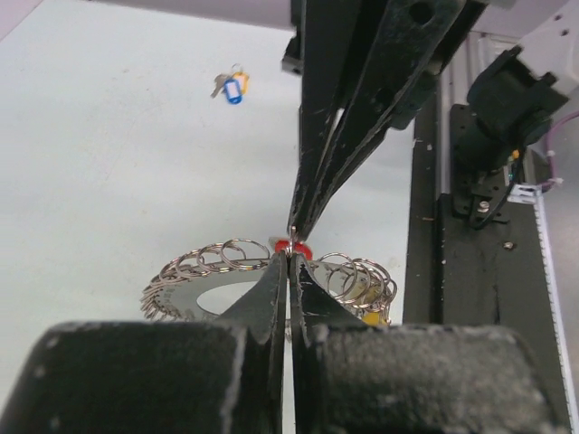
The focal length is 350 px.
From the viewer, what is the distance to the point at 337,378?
0.105 feet

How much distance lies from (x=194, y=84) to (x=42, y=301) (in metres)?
0.367

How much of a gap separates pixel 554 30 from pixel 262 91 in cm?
36.6

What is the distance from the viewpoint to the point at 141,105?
1.727 feet

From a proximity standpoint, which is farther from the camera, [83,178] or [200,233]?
[83,178]

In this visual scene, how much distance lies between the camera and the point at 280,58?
590 mm

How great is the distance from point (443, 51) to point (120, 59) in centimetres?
58.5

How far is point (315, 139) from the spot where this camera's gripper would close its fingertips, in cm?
5.5

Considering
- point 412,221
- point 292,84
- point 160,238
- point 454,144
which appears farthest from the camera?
point 292,84

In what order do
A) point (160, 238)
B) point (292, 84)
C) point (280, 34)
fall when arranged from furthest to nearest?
point (280, 34) → point (292, 84) → point (160, 238)

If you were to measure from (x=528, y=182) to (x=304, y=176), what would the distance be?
44.1 centimetres

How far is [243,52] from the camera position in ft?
1.954

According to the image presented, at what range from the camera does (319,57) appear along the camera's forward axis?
13.7 cm

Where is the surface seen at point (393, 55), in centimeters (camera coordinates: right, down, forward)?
(3.7, -5.9, 12.7)

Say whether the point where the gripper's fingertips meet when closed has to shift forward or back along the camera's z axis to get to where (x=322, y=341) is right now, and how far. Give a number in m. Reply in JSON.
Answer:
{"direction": "back", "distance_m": 0.112}

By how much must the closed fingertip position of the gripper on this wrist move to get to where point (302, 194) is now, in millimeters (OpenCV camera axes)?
(7, -30, 22)

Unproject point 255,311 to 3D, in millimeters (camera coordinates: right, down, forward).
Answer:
(-9, 23, 88)

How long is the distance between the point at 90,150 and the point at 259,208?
25.2 cm

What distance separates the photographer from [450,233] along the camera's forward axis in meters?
0.430

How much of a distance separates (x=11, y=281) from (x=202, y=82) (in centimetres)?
37.1

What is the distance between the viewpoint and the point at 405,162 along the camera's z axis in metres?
0.492

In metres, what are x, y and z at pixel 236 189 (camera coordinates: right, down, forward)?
(-0.072, -0.039, 0.455)

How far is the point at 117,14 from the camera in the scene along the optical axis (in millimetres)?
639

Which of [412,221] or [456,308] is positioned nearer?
[456,308]

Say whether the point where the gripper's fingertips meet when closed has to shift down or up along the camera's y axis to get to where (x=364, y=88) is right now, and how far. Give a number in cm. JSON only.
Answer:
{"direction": "up", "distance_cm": 6.9}

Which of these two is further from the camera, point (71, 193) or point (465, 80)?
point (465, 80)

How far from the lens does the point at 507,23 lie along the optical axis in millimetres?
624
